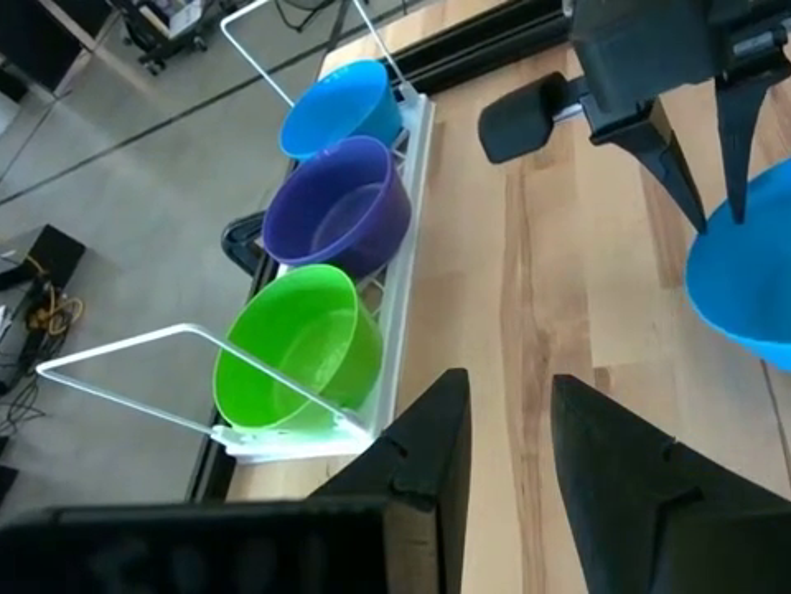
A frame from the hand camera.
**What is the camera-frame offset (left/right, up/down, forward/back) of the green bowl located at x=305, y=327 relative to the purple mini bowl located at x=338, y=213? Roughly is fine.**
Left 14 mm, down 95 mm and back 48 mm.

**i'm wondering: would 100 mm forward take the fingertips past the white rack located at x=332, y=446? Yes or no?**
No.

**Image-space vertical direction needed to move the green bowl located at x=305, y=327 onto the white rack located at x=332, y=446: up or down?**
Down.

